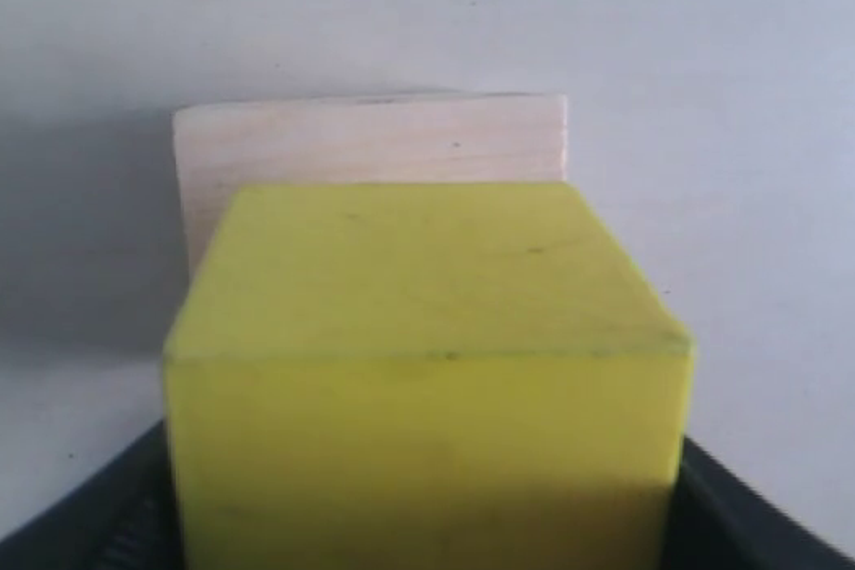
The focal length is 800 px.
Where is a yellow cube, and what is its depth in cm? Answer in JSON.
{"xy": [429, 380], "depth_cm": 8.3}
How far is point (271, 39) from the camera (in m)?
0.226
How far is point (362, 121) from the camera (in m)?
0.158
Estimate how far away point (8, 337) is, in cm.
22.9
